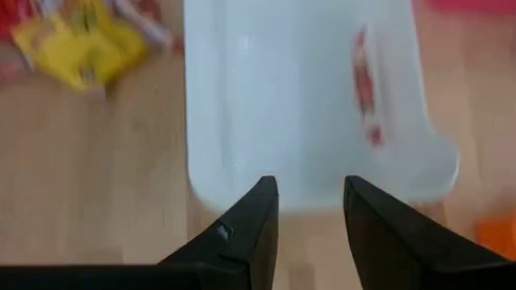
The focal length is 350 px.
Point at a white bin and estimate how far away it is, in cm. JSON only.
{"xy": [282, 1], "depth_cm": 26.9}
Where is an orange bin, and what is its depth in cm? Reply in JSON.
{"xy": [502, 233], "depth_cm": 21.8}
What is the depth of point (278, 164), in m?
0.247
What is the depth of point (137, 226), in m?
0.237
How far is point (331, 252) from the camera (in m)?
0.243
